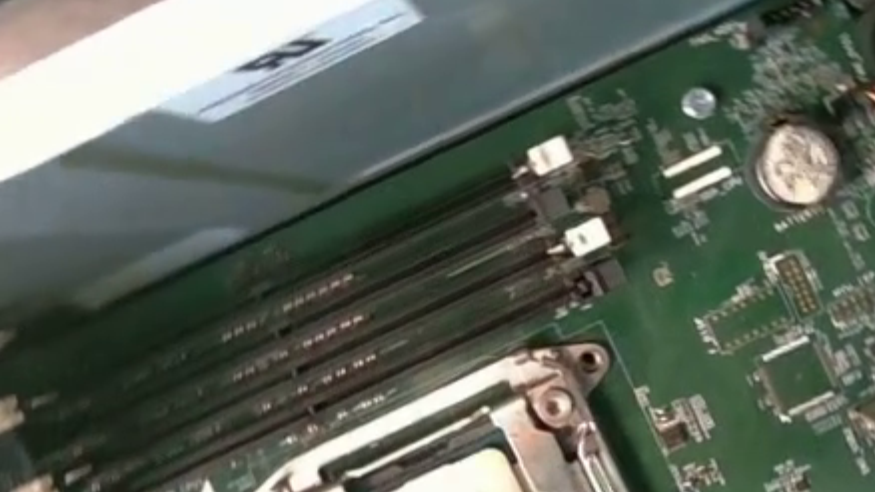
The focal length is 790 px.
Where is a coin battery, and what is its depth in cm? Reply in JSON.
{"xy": [798, 157], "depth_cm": 19.3}
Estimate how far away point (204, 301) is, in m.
0.20
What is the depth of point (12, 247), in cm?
12.5
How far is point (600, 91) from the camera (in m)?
0.20
